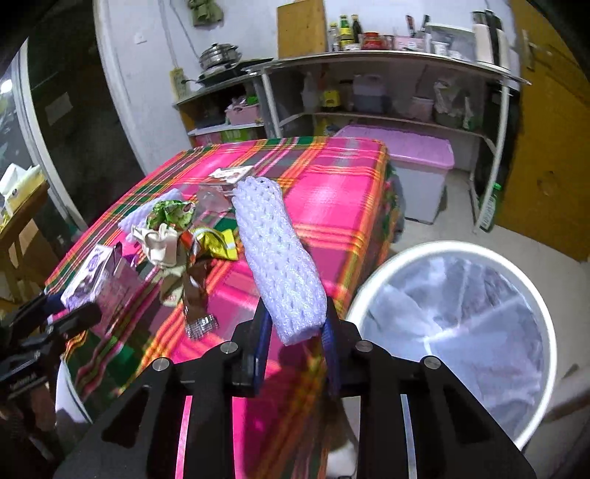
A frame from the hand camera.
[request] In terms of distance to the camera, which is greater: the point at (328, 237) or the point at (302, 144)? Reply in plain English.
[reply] In terms of distance to the camera, between the point at (328, 237) and the point at (302, 144) the larger belongs to the point at (302, 144).
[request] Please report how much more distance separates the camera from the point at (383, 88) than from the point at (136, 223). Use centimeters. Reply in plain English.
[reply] Subtracting the depth of the point at (136, 223) from that of the point at (383, 88) gives 57.0 cm.
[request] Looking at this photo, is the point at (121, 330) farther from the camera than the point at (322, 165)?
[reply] no
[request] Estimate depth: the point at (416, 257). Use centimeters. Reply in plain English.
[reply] In camera coordinates, the point at (416, 257) has a depth of 20.9 cm.
